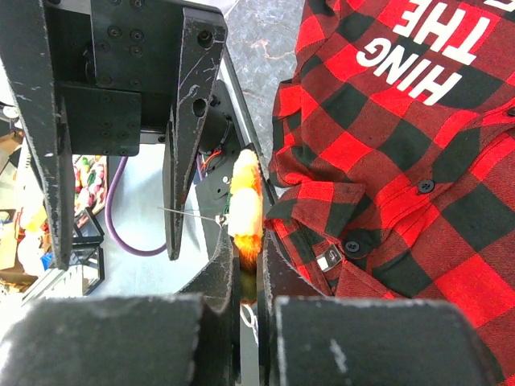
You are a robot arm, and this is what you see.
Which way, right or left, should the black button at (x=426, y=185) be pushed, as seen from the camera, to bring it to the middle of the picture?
Left.
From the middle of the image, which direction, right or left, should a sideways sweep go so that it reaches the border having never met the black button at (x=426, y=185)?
Left.
